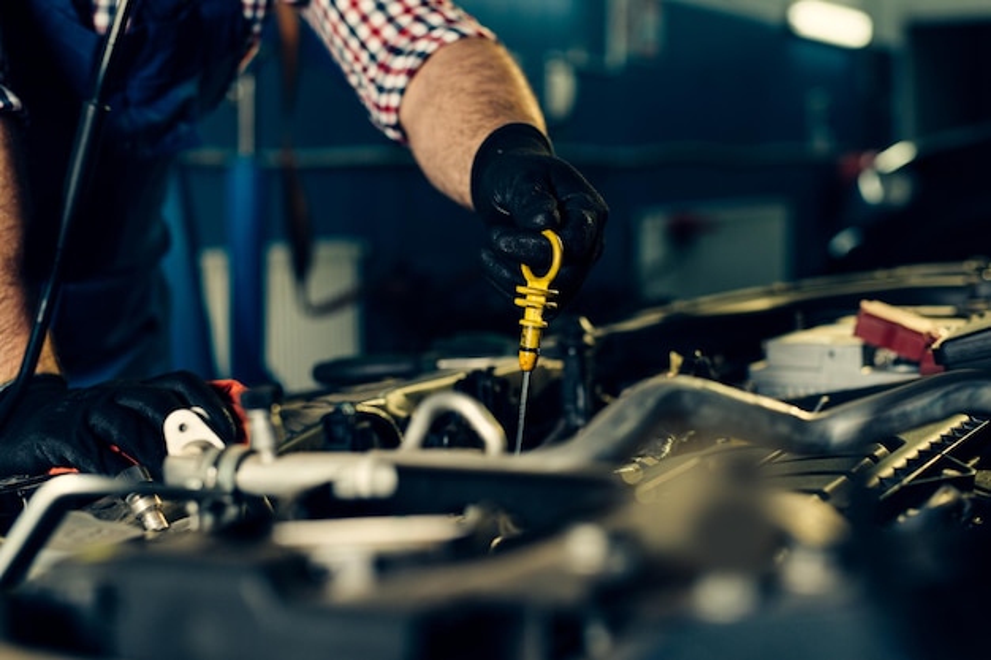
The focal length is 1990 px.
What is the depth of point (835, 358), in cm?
142.0
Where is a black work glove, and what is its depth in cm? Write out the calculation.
Position in the image: (534, 209)
Endpoints: (501, 127), (570, 299)
Apparent span = √((570 - 501)² + (299 - 127)²) = 185 px
Physical span ≈ 12.5 cm
Distance = focal length · physical span / apparent span = 1990 · 12.5 / 185 = 134.5 cm
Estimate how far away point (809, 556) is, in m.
0.90
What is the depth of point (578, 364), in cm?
137.5
